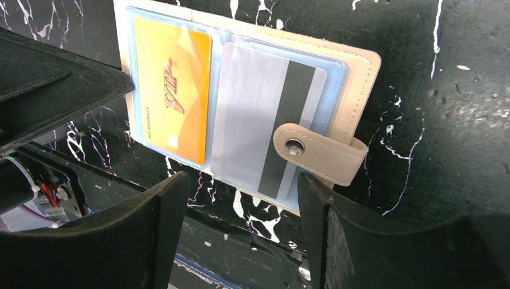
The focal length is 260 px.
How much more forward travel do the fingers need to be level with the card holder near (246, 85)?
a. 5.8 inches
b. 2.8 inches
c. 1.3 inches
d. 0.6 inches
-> c
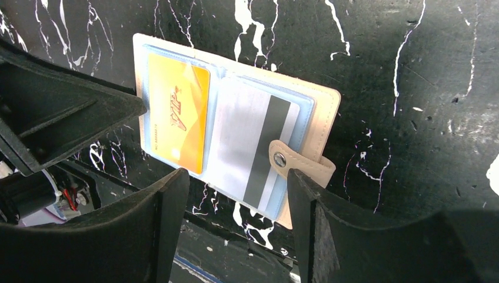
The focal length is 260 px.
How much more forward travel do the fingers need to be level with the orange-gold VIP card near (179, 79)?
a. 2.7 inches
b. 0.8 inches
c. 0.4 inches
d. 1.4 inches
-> a
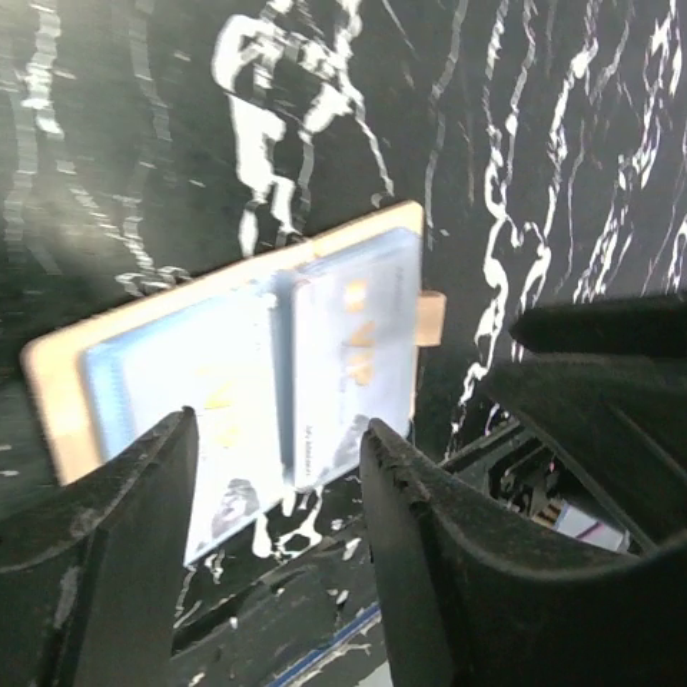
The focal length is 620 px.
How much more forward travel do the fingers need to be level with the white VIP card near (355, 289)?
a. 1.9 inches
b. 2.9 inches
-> b
